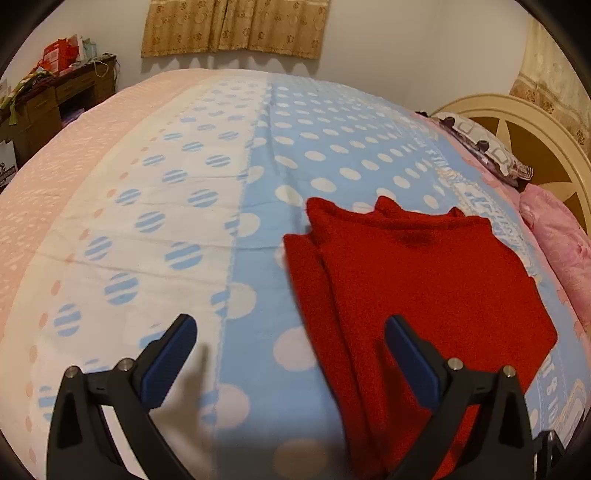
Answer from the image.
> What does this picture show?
A red piece of clothing or cloth lies on a bed with a patterned sheet, with two dark gripper jaws with blue pads in the foreground.
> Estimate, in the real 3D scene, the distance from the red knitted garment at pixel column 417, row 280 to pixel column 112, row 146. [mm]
437 mm
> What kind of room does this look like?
A bedroom
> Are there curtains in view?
Yes, there are patterned beige curtains in the background.
